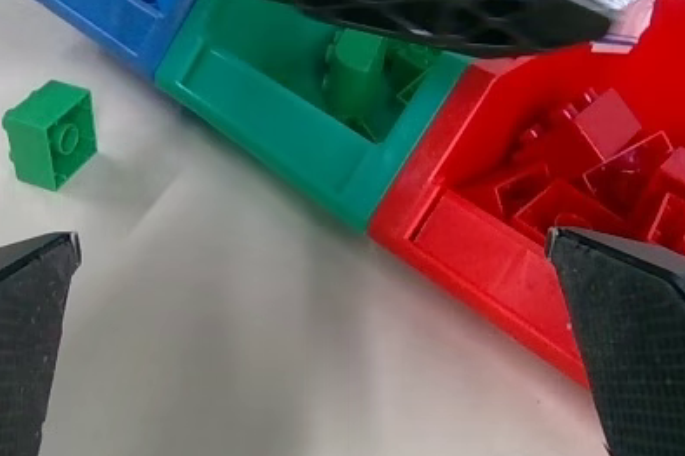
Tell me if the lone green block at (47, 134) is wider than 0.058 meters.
nope
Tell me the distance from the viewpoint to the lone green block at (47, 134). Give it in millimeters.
approx. 259 millimeters
